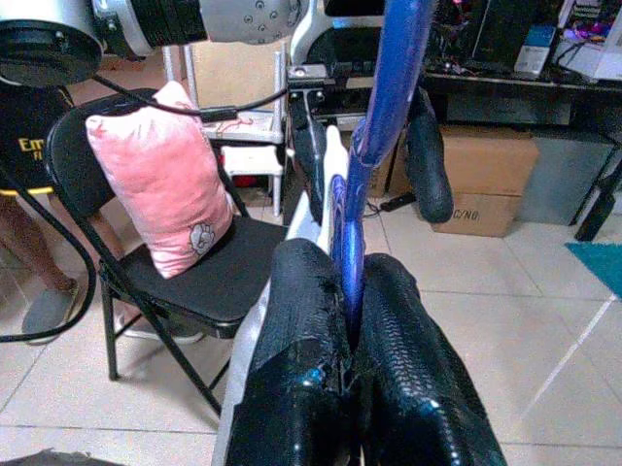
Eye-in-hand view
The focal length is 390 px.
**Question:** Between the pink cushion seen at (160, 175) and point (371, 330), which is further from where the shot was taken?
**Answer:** Looks like the pink cushion seen at (160, 175).

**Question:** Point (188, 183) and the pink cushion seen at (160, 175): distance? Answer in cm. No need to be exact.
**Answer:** I get 6 cm.

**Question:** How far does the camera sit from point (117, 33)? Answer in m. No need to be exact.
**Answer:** 0.26 m.

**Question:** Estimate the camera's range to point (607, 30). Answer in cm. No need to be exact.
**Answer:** Roughly 137 cm from the viewpoint.

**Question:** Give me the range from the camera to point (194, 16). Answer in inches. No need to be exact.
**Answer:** I'd say 10 in.

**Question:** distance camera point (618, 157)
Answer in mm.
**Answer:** It's 1534 mm away.

